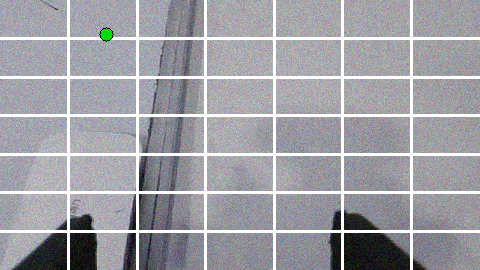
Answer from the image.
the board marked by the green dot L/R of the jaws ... left
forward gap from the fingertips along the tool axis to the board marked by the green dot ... 32.6 centimeters
